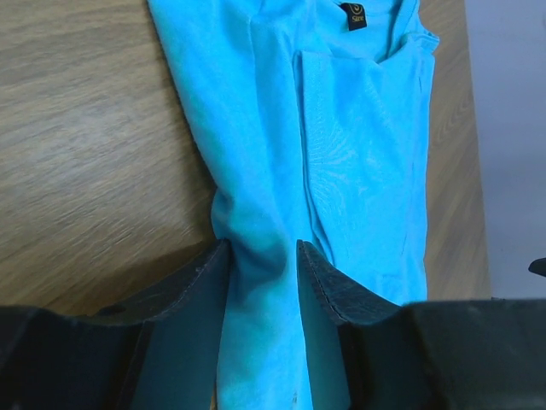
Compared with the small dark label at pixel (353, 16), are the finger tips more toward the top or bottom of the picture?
bottom

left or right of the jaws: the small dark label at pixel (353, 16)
right

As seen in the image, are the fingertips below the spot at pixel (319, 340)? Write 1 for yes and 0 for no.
0

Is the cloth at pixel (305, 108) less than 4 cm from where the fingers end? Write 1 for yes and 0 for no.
0

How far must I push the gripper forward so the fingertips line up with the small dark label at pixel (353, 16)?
13.9 cm

